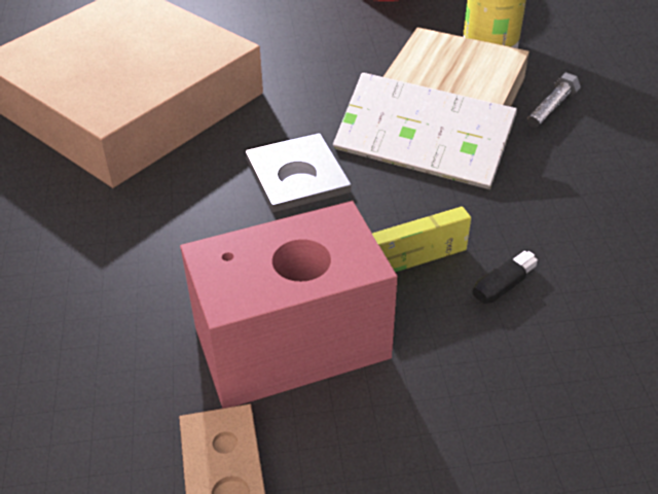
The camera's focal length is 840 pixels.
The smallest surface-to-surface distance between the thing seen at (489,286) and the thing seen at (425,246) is 3 centimetres.
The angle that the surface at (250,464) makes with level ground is 0°.
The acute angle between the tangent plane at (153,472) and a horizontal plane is 0°.
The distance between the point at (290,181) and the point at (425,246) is 14 centimetres.
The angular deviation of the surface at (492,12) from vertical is 0°.
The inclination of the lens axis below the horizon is 45°.
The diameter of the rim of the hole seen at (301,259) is 4 centimetres.
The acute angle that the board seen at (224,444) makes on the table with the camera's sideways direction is 79°.
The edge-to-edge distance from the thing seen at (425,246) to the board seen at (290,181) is 8 centimetres.
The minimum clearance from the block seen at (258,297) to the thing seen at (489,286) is 7 centimetres.
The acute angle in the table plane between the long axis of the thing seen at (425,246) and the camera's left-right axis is 22°.
